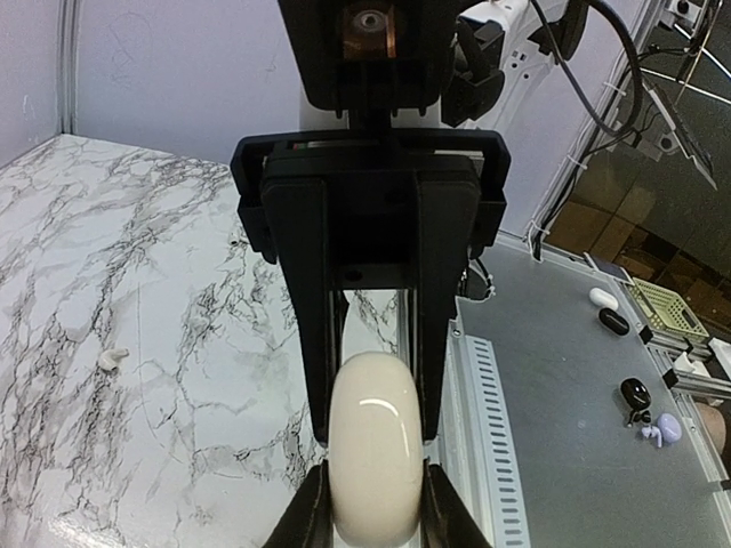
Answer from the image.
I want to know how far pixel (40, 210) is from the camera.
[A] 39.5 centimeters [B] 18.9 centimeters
A
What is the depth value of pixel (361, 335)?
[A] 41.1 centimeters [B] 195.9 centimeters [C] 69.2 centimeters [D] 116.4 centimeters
A
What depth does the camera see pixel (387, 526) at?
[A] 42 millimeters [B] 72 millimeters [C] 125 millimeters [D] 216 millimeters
B
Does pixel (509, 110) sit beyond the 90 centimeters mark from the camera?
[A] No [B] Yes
A
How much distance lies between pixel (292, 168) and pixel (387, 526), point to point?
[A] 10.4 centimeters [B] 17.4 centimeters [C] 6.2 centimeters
A
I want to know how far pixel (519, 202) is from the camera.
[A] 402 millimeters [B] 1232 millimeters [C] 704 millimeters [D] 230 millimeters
C
